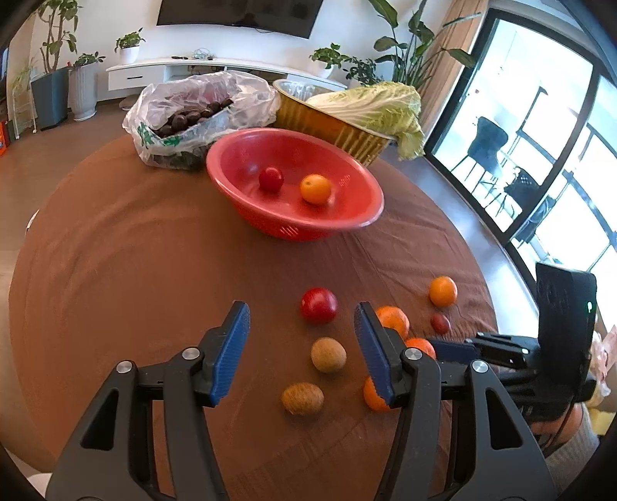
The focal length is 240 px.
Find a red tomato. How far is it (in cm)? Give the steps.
Position in the image: (319, 305)
Edges: (300, 305), (338, 305)
Apparent size = 338 - 300 = 38 px
True size: about 3.0 cm
Depth = focal length * true size / apparent size = 240 * 3.0 / 38 = 18.9 cm
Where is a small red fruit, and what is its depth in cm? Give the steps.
Position in the image: (271, 178)
Edges: (258, 175), (282, 184)
Apparent size = sqrt((282 - 258)^2 + (184 - 175)^2) = 26 px
True size: about 3.2 cm
Depth = focal length * true size / apparent size = 240 * 3.2 / 26 = 29.5 cm
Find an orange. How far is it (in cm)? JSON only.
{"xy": [315, 188], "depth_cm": 27.2}
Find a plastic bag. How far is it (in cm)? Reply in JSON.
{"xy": [185, 116], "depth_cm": 31.5}
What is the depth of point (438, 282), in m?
0.239
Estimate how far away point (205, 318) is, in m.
0.168
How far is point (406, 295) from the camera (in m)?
0.243
